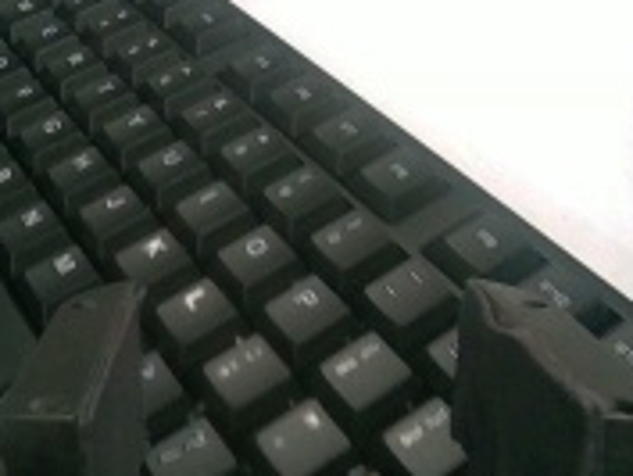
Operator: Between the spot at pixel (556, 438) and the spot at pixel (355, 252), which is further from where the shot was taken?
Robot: the spot at pixel (355, 252)
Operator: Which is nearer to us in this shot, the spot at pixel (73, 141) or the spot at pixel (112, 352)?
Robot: the spot at pixel (112, 352)
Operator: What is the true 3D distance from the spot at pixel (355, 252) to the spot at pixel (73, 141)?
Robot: 8.4 cm
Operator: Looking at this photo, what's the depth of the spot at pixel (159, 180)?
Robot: 18.9 cm
